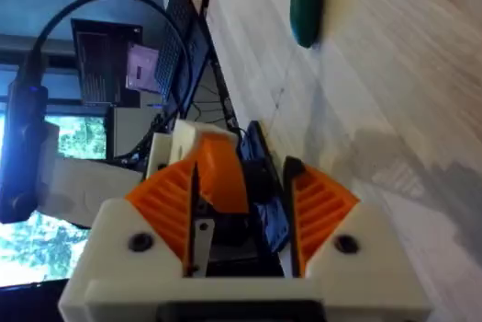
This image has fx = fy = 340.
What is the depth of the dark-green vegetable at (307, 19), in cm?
37.3
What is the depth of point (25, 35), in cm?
293.0
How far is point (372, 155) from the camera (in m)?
0.296
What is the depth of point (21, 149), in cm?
27.6
